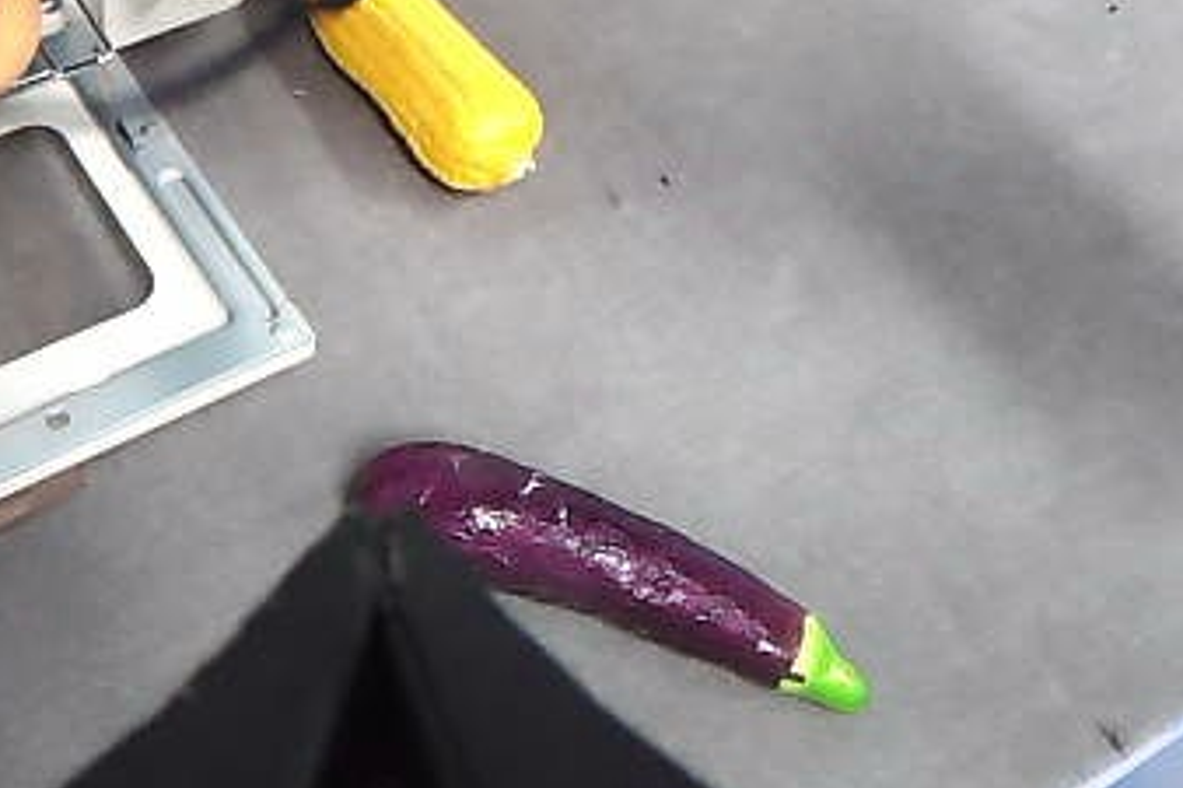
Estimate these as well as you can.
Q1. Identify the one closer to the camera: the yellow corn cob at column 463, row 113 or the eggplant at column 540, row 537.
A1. eggplant

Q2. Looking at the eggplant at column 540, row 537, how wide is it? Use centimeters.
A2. 3.4

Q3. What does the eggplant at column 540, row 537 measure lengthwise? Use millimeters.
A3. 165

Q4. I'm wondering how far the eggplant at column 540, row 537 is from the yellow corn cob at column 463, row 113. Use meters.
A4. 0.166

